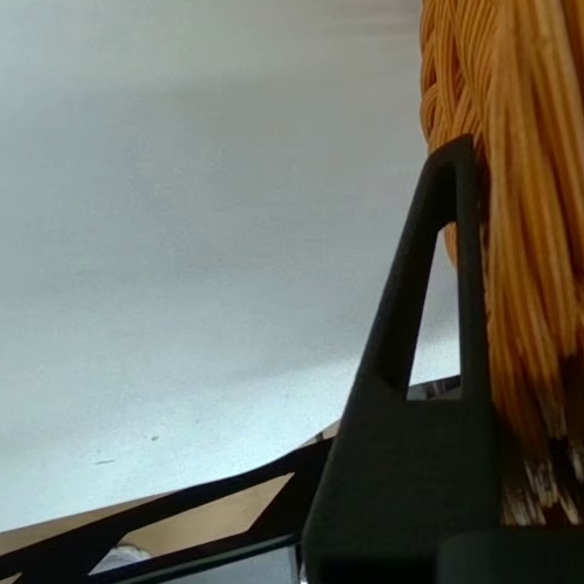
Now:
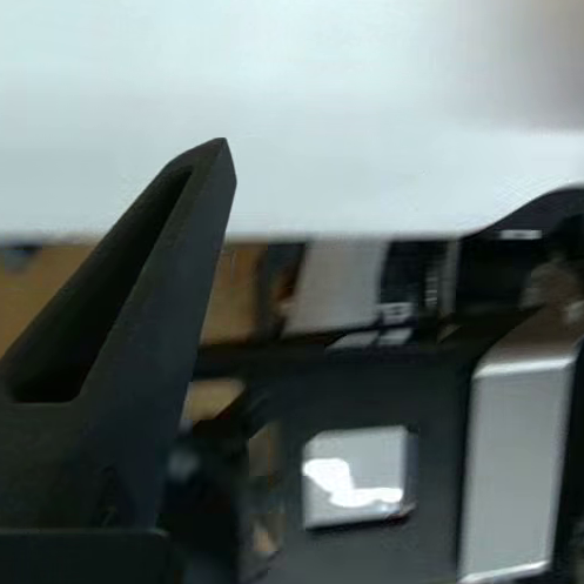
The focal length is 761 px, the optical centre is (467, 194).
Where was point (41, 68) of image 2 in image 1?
out of view
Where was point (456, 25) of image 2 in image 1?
[175, 249]
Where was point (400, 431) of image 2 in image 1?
out of view
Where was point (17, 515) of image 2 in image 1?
on the gripper
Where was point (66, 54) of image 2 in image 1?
out of view
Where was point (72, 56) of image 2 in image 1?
out of view
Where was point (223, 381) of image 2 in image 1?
out of view
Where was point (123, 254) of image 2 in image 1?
on the gripper
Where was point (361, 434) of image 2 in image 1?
out of view
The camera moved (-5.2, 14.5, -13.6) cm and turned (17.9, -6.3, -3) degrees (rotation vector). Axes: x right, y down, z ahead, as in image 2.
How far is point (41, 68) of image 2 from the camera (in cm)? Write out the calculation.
Same point in image 1: out of view, so can't triangulate
Estimated depth ≈ 29.2 cm
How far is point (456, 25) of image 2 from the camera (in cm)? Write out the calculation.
Same point in image 1: (175, 249)
Lens distortion: small
With the camera's turn undone = (175, 249) rotated by (-17.9, 6.3, 3) degrees = (242, 481)
Parallax in y = 481 - 25 = 456 px
Pixels from centre = 481 - 194 = 287 px
Depth = (focal length · move down - pixels from centre · move ahead) / parallax = (761 · 14.5 - 287 · (-13.6)) / 456 = (11034.5 - (-3903.2)) / 456 = 14937.7 / 456 = 32.8 cm
